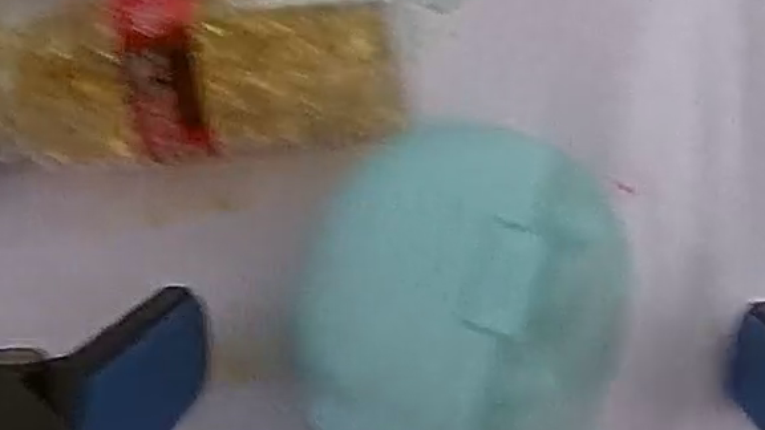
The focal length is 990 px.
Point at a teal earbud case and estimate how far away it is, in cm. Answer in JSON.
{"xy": [461, 319], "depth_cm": 12.7}
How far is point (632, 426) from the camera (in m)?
0.15
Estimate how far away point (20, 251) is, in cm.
16.3
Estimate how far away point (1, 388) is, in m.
0.08
